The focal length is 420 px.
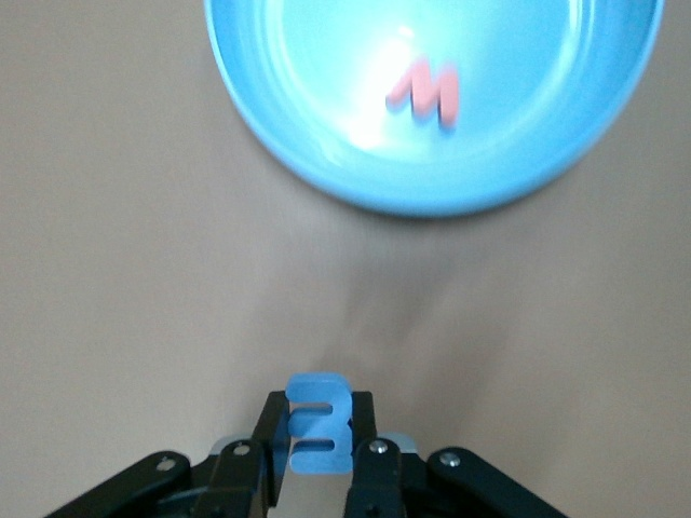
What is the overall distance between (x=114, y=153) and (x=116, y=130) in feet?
0.041

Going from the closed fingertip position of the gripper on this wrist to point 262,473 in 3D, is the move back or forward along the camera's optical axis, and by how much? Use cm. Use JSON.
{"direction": "back", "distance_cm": 5.4}

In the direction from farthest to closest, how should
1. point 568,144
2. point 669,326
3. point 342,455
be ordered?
point 669,326, point 568,144, point 342,455

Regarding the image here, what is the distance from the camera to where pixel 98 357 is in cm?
22.2

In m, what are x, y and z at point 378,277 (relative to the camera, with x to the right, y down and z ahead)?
(0.015, 0.009, 0.213)

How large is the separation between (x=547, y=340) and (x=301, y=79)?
7.08 inches

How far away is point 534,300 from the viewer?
0.209m

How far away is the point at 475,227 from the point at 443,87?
2.70 inches

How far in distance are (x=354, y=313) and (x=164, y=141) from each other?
0.133 meters

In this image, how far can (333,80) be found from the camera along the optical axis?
0.206 meters

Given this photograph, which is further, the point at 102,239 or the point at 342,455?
the point at 102,239

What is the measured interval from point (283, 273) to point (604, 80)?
0.176 m

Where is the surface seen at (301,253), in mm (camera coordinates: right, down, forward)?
(-24, -4, 214)

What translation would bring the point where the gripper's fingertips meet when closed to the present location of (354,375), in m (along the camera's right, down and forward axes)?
(0.014, -0.001, 0.051)

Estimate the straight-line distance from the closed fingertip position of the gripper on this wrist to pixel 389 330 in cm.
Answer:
6.4

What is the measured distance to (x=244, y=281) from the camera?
21.6 centimetres

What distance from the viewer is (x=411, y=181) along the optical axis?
19.7 cm

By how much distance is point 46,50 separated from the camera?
0.218 metres

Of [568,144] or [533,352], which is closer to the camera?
[568,144]

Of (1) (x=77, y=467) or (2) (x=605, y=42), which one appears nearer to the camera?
(2) (x=605, y=42)

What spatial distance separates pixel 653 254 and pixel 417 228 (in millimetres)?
118

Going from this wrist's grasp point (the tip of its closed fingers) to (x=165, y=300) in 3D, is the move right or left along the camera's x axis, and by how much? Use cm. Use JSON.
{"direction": "left", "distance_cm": 8.5}

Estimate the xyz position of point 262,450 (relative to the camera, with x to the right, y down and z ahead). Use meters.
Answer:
(-0.024, 0.053, 0.117)

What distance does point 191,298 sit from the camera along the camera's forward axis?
218 mm

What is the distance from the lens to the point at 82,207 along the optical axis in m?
0.220

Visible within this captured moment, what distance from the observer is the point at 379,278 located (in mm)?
213

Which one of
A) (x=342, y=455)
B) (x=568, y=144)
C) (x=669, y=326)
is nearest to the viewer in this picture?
(x=342, y=455)
